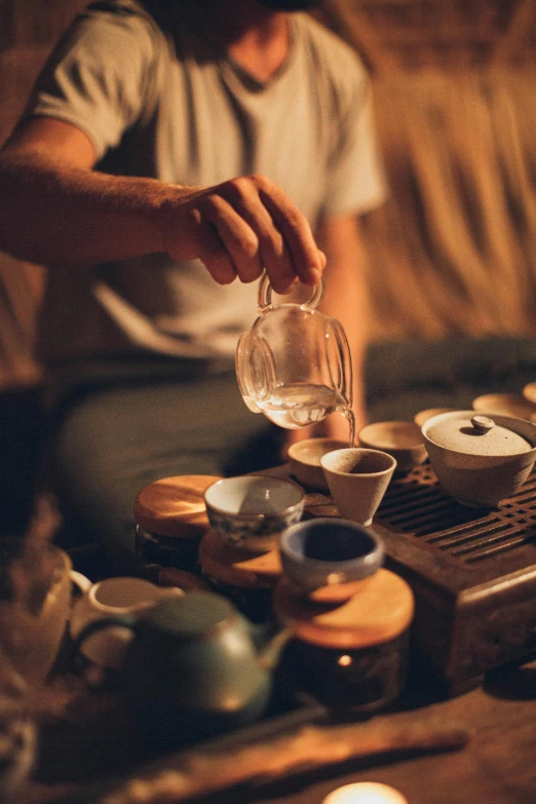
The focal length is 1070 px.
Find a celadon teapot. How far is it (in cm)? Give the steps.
Location: (194, 667)
Edge pixels: (77, 647), (272, 667)
Span in the image = √((272 - 77)² + (667 - 647)²) = 196 px
Real span ≈ 12.0 cm
Distance = focal length · real span / span in the image = 1070 · 12.0 / 196 = 65.5 cm
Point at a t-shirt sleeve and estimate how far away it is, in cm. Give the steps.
Location: (355, 155)
Edge pixels: (352, 214), (359, 71)
Span in the image = √((359 - 352)² + (214 - 71)²) = 143 px
Real span ≈ 20.7 cm
Distance = focal length · real span / span in the image = 1070 · 20.7 / 143 = 154.9 cm
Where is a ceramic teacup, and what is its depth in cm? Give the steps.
Location: (114, 607)
Edge pixels: (81, 651), (147, 580)
Span in the image = √((147 - 81)² + (651 - 580)²) = 97 px
Real span ≈ 6.6 cm
Distance = focal length · real span / span in the image = 1070 · 6.6 / 97 = 72.8 cm
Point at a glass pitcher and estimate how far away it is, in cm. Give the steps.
Location: (294, 362)
Edge pixels: (265, 274), (312, 422)
Span in the image = √((312 - 265)² + (422 - 274)²) = 155 px
Real span ≈ 13.6 cm
Distance = focal length · real span / span in the image = 1070 · 13.6 / 155 = 93.9 cm
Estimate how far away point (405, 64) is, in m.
2.131
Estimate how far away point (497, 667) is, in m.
0.787
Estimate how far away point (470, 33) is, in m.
2.163
